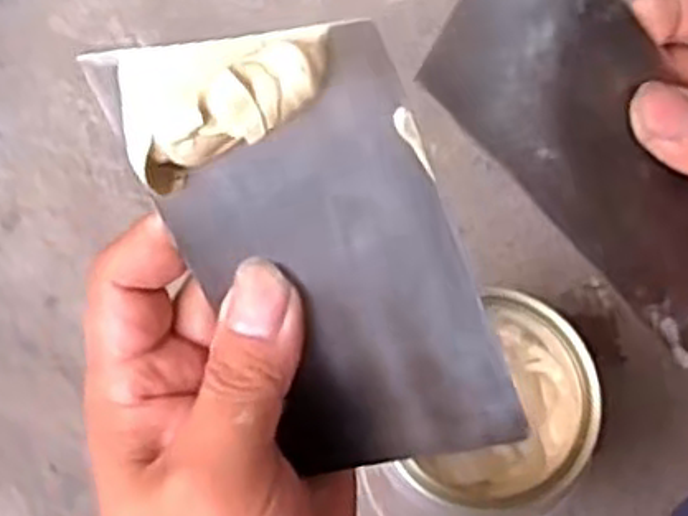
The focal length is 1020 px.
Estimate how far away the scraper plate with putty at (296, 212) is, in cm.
25.9
